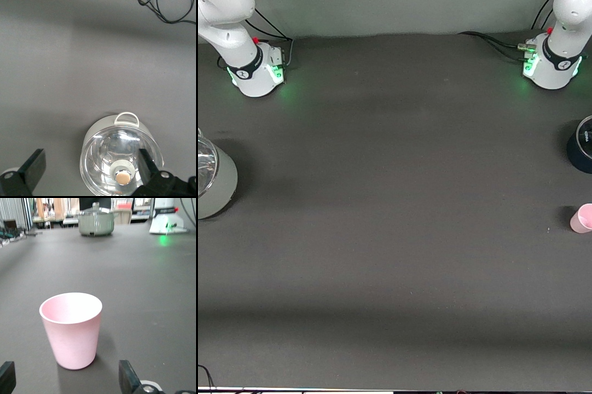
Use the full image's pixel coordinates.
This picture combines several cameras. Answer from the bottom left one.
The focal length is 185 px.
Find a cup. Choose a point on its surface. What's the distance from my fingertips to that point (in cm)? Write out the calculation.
Where the fingertips would meet: at (68, 373), depth ≈ 16.4 cm
Cup: at (71, 329), depth ≈ 19.7 cm
Forward = object depth - fingertip depth = 19.7 - 16.4 = 3.3 cm
Right of the fingertips ≈ 0.1 cm
Down from the fingertips ≈ -3.5 cm
Straight-line distance = sqrt(forward^2 + right^2 + down^2) = sqrt(3.3^2 + 0.1^2 + (-3.5)^2) = 4.8 cm
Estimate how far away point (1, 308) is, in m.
0.406
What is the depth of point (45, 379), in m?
0.231
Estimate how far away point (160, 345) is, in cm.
27.1
